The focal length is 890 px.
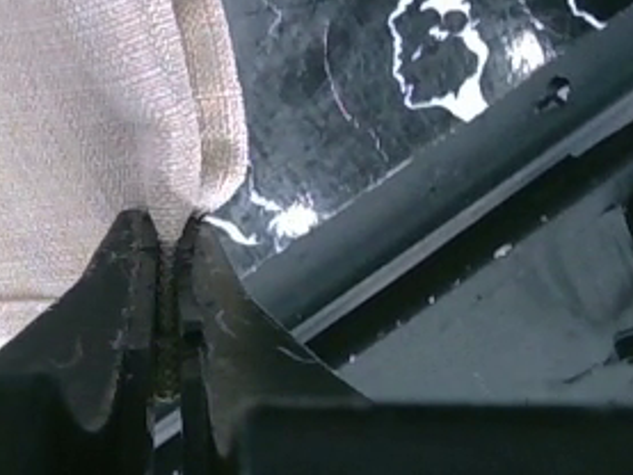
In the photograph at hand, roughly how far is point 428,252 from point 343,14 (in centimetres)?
8.3

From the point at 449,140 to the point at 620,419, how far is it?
0.202 m

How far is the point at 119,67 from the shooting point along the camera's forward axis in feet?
0.481

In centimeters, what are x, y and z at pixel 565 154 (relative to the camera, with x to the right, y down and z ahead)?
(7.0, -2.5, 26.5)

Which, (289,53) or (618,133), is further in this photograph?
(618,133)

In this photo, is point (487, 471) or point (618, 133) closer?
point (487, 471)

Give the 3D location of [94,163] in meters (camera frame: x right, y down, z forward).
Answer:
(-0.042, -0.014, 0.163)

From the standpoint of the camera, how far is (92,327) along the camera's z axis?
0.093 meters

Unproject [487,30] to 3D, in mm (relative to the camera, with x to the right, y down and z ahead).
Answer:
(40, -49, 214)

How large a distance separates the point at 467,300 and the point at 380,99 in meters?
0.072

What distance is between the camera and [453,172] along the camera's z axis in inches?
9.61

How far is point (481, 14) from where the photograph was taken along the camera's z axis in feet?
0.693

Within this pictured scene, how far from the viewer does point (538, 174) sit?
26.3 cm

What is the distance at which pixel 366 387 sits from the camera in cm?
25.9

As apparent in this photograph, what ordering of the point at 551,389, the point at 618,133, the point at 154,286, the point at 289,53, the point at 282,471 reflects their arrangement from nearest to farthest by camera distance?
the point at 282,471 < the point at 154,286 < the point at 289,53 < the point at 618,133 < the point at 551,389

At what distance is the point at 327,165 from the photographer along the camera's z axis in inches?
8.49

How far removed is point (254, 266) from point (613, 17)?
0.109 m

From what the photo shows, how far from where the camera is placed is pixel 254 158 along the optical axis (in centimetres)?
20.6

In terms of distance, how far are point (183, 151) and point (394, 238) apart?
108 millimetres

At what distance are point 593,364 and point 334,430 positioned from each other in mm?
270

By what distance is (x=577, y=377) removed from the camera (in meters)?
0.291

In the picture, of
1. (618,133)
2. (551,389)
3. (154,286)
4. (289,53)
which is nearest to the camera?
(154,286)
